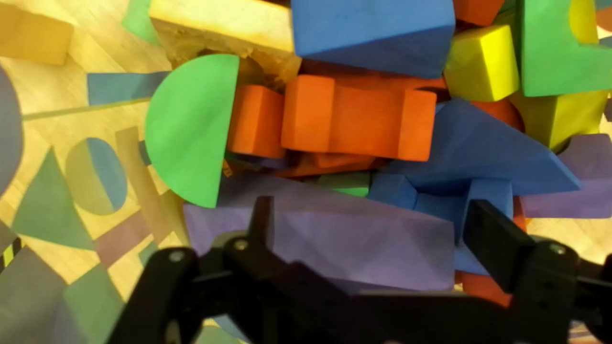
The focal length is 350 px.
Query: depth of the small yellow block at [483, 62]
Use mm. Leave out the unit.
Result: 187
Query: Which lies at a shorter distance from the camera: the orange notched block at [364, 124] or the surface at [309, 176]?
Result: orange notched block at [364, 124]
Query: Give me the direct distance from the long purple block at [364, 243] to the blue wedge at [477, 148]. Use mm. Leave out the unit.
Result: 81
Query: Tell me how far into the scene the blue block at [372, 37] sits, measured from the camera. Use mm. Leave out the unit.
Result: 162
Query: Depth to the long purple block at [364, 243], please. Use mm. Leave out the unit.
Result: 176
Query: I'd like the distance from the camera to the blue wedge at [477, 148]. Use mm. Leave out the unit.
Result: 190
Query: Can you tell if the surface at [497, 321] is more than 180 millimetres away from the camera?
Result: no
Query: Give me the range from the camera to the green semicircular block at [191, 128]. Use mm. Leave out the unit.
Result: 174
